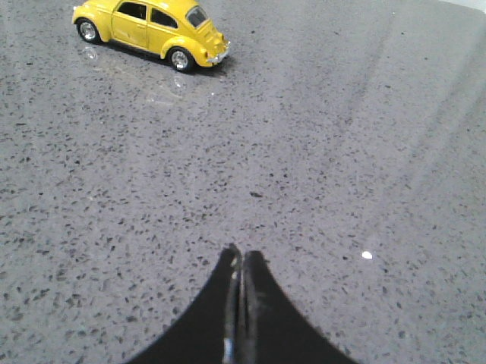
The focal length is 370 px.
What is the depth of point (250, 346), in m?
0.07
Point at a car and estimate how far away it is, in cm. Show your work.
Location: (152, 31)
Edge pixels: (80, 36), (224, 36)
Apparent size = 224 - 80 = 144 px
True size ~ 10.3 cm
Depth = focal length * true size / apparent size = 370 * 10.3 / 144 = 26.5 cm
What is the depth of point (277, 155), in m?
0.21
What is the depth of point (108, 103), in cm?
21.7
